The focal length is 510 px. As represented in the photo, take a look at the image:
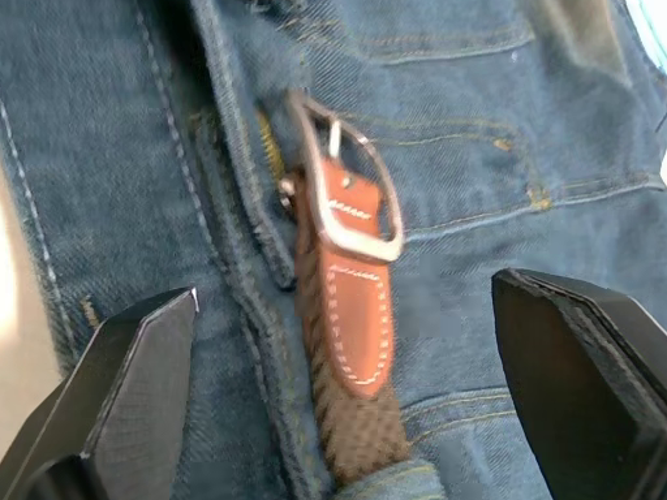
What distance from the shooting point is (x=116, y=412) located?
6.2cm

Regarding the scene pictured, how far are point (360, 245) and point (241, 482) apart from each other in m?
0.056

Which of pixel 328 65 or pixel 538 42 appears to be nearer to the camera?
pixel 328 65

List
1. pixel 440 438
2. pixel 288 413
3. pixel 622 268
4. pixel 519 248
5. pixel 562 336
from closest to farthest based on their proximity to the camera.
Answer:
pixel 562 336
pixel 288 413
pixel 440 438
pixel 519 248
pixel 622 268

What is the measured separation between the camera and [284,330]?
0.108m

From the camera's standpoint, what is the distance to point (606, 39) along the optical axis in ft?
0.992

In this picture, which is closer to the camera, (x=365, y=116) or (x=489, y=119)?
(x=365, y=116)

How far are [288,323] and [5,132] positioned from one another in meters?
0.068

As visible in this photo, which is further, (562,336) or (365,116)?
(365,116)

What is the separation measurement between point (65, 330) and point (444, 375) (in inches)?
3.96

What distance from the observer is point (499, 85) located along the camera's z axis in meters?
0.230

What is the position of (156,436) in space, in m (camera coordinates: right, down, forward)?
(-0.027, 0.028, 0.074)

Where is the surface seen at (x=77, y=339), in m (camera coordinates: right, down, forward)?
(-0.049, 0.017, 0.095)

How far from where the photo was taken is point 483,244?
0.592 ft

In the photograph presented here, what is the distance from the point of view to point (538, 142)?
240mm

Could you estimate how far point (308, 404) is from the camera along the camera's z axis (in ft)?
0.341

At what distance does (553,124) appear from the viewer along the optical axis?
0.256 metres

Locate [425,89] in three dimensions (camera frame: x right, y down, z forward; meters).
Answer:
(0.033, -0.059, 0.189)

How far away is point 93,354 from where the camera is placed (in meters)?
0.071

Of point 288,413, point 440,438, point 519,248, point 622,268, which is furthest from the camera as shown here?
point 622,268

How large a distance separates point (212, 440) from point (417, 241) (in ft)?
0.288

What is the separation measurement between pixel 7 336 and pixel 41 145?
39 mm

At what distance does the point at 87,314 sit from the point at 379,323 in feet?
0.201
